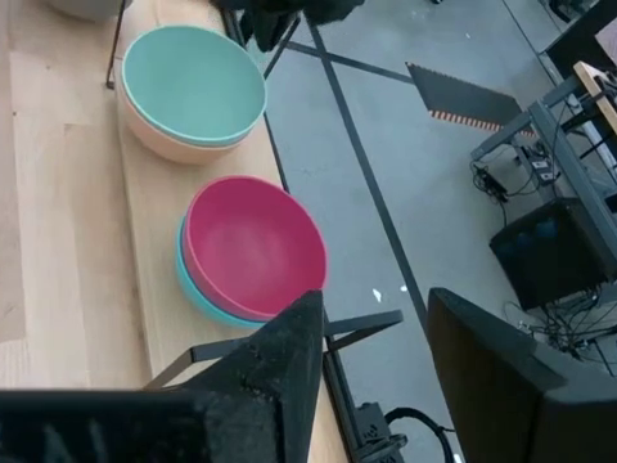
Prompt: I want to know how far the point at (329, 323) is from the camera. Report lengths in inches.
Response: The point at (329, 323) sits about 13.7 in away.

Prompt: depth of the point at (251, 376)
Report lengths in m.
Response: I'd estimate 0.062 m.

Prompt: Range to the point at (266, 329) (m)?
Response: About 0.080 m.

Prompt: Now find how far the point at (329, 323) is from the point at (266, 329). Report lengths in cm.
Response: Estimated: 27.6 cm.

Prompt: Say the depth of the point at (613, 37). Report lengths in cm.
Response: 388.8 cm.

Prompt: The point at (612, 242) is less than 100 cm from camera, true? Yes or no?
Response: no

